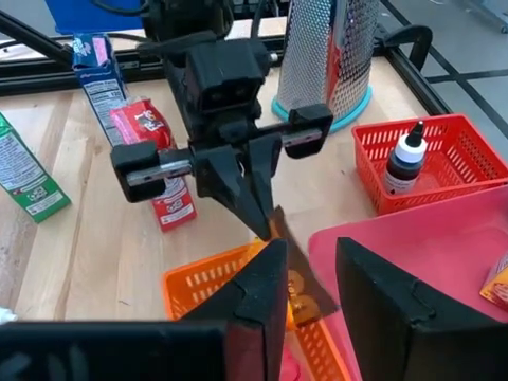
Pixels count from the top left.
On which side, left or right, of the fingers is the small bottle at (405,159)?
Right
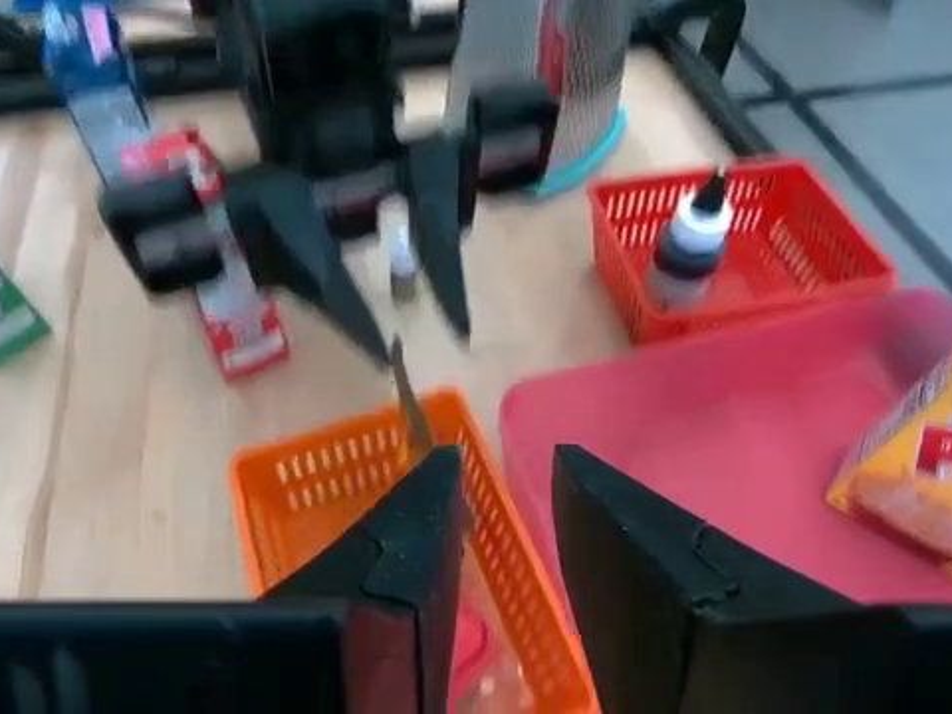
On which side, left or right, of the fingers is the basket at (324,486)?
Left
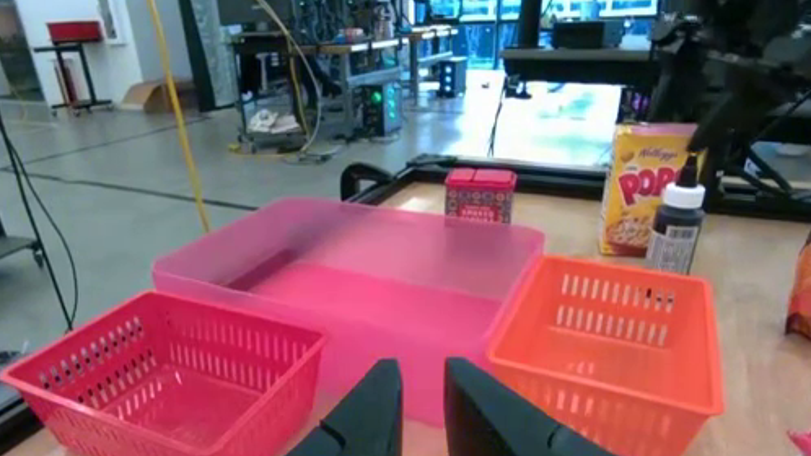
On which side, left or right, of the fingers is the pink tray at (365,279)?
Left
